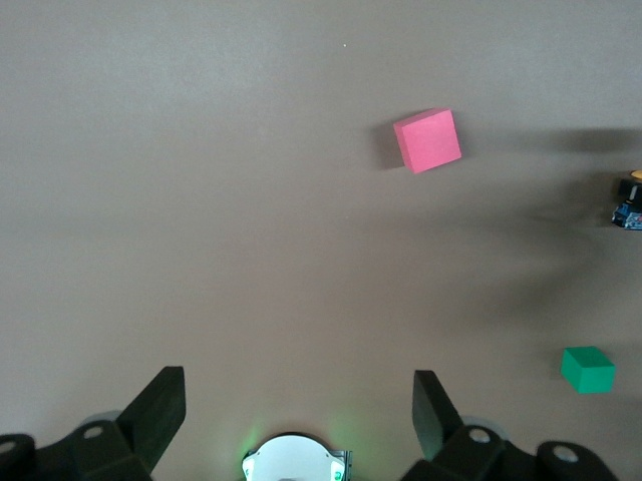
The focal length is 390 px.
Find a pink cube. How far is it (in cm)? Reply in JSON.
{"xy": [426, 135], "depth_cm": 45.9}
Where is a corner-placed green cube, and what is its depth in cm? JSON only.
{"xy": [587, 368], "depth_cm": 58.7}
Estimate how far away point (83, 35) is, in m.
0.47
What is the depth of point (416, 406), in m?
0.15
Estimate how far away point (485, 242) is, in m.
0.57
